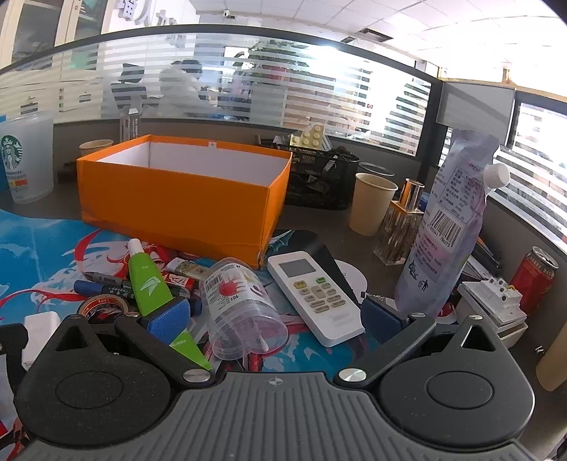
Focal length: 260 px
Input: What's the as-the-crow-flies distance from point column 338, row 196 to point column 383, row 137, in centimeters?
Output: 20.8
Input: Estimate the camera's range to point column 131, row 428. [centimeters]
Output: 3.5
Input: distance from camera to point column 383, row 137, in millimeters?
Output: 554
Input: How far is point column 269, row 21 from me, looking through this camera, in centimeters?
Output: 370.7
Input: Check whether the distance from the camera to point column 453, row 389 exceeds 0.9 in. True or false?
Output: True.
